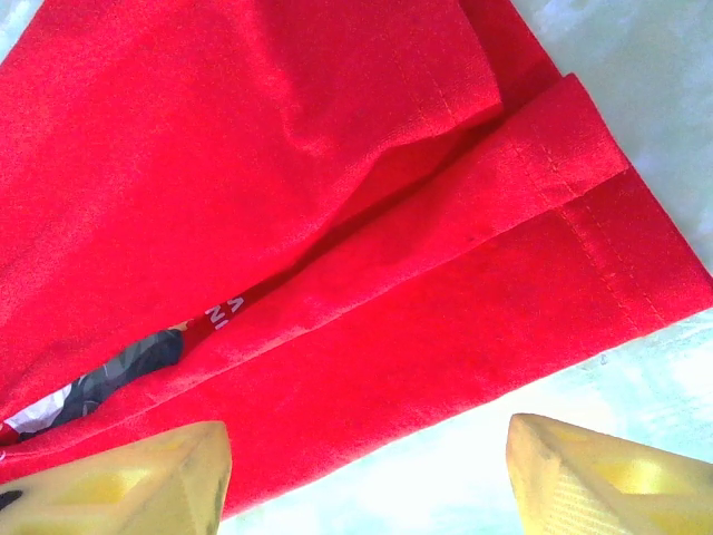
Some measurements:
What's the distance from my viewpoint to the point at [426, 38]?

Its depth is about 12.0 cm.

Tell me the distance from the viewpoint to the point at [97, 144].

18.5 cm or so.

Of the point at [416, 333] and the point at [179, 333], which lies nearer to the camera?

The point at [416, 333] is closest.

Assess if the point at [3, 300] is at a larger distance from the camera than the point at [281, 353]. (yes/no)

Yes

